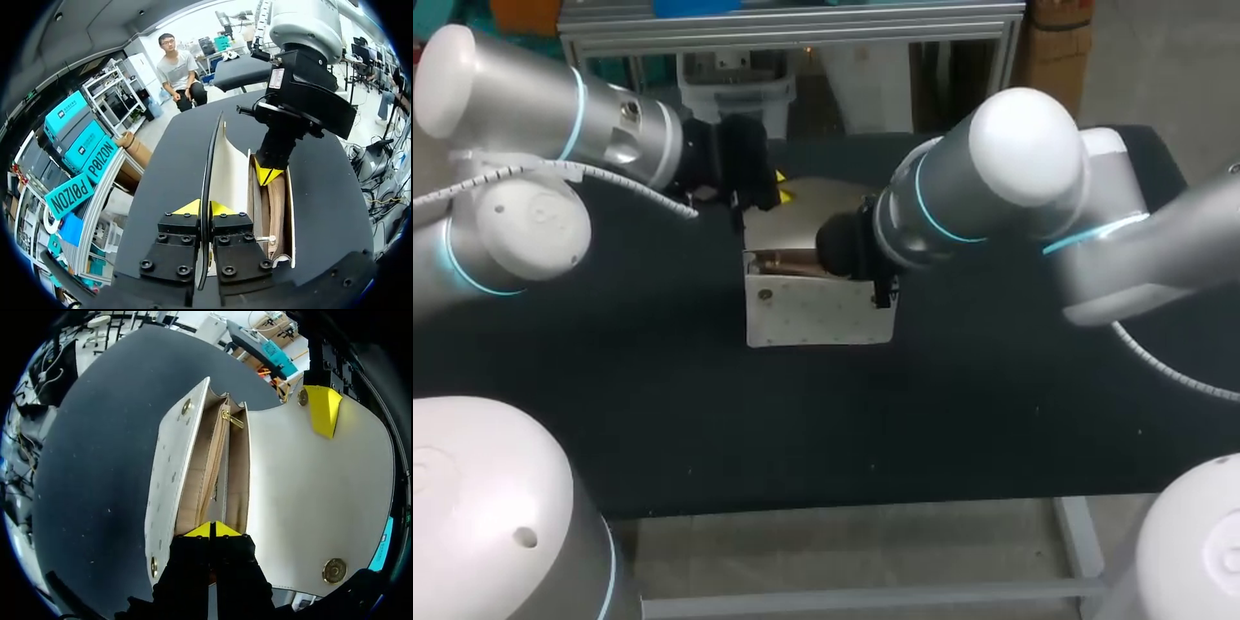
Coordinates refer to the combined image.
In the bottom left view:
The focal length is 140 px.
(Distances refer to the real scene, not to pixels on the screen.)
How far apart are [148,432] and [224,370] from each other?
13.85 inches

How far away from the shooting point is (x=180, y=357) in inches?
10.66

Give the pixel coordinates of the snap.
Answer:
[334, 570]

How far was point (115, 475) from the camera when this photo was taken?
0.154 meters

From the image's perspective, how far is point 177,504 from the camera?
0.088 m

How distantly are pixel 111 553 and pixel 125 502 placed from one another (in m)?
0.080

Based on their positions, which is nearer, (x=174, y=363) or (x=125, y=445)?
(x=125, y=445)

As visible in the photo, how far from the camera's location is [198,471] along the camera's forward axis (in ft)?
0.326

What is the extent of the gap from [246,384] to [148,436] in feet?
1.299

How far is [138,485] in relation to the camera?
0.171 metres

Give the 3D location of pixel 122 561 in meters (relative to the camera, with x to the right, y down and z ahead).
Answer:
(-0.127, 0.127, 0.127)

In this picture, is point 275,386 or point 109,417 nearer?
point 109,417

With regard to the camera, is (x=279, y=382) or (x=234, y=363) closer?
(x=234, y=363)

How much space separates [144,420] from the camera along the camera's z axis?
193 millimetres

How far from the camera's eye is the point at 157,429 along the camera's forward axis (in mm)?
203

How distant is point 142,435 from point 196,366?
26.6 centimetres

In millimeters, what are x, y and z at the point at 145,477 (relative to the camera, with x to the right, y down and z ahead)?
(-96, 10, 179)

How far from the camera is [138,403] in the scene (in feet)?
0.627
